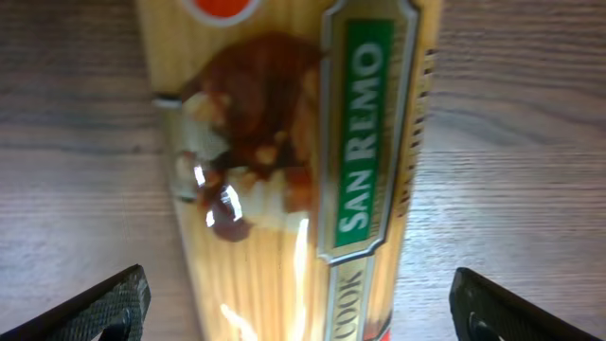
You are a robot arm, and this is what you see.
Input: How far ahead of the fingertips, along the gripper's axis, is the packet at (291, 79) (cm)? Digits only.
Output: 0.6
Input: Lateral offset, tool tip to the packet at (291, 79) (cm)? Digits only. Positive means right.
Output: -0.2
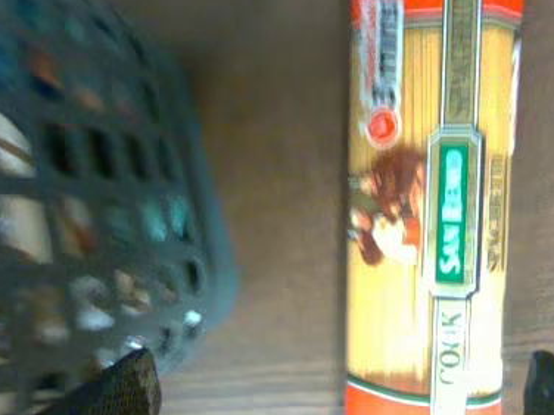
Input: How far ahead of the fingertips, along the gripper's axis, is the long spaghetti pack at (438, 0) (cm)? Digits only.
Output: 16.1
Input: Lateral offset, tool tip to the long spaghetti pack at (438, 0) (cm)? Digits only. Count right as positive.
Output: 4.2
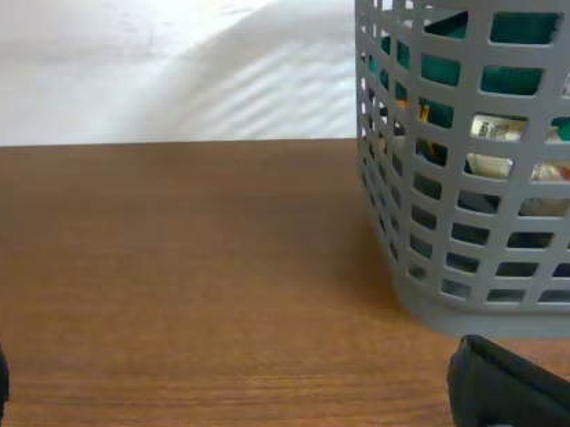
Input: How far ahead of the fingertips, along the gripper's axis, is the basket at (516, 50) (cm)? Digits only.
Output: 12.6
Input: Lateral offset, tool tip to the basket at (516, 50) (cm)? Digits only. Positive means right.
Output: 11.9
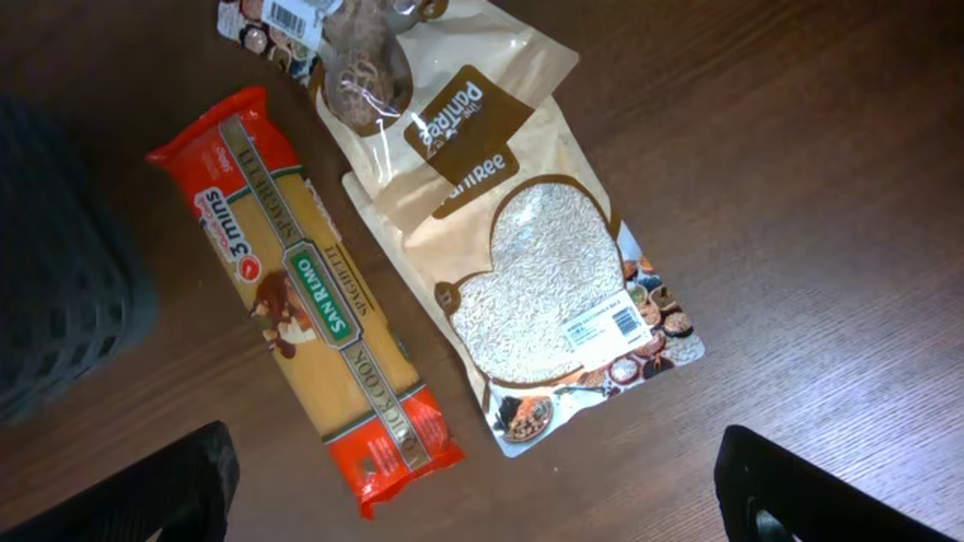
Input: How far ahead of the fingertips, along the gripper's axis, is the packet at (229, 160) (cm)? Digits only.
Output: 27.0
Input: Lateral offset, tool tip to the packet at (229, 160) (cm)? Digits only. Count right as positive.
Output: -17.6
